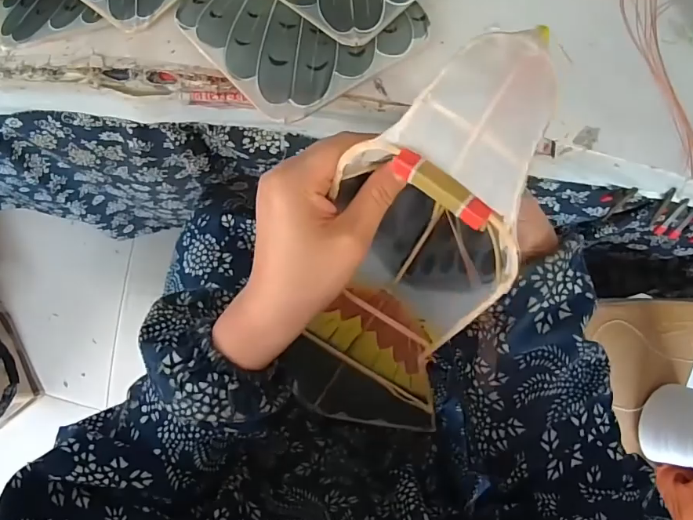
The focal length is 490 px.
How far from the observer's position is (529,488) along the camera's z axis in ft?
1.041

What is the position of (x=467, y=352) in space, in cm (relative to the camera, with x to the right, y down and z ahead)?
(9.1, 6.9, 35.2)

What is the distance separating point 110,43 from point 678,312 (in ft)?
2.643

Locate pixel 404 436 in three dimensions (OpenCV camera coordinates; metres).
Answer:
(0.053, 0.161, 0.422)

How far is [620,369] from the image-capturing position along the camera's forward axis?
59.1 centimetres

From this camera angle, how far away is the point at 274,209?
9.93 inches

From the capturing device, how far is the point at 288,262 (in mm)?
257

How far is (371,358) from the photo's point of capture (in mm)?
400

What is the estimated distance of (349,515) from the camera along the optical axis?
1.123 ft

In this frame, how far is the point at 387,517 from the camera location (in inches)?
13.71

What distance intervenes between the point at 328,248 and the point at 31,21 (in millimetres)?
371

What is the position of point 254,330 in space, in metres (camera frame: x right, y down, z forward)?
(-0.052, 0.040, 0.269)

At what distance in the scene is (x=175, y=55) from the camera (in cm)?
35.6

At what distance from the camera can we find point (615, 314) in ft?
1.940
